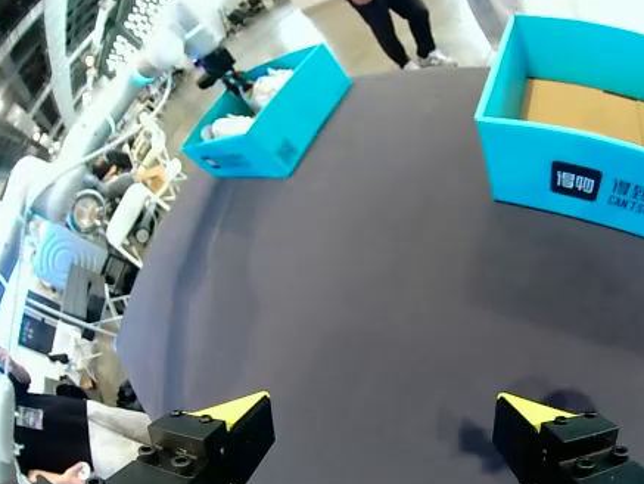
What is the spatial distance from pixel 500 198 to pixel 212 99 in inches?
202.77

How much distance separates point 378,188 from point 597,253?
333 millimetres

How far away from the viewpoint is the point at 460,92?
49.0cm

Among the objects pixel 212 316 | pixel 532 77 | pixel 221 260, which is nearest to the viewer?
pixel 532 77

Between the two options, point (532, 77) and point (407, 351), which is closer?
point (407, 351)

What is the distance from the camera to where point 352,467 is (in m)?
0.303

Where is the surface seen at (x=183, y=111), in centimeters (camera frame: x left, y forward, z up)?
(291.9, 552.2, 269.7)

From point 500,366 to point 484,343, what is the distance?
3.3cm

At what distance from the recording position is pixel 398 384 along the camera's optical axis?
32.4cm

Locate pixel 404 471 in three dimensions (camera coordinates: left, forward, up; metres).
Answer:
(-0.082, 0.268, -0.255)

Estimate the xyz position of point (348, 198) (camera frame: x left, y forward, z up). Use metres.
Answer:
(-0.042, 0.508, 0.072)

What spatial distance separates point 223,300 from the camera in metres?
0.583

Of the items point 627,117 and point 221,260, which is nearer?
point 627,117

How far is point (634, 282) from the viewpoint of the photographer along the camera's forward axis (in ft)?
0.684

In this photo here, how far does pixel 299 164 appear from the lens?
63.8 cm

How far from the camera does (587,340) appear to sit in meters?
0.221

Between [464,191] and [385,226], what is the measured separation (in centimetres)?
12.4

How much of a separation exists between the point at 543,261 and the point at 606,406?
0.600 feet

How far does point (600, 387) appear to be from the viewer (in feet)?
0.622

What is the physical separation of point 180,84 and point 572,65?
28.681ft

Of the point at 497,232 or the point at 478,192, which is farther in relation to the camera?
the point at 478,192

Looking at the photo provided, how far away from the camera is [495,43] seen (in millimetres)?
1240

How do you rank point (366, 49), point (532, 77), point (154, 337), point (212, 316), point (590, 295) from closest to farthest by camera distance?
point (590, 295), point (532, 77), point (212, 316), point (154, 337), point (366, 49)
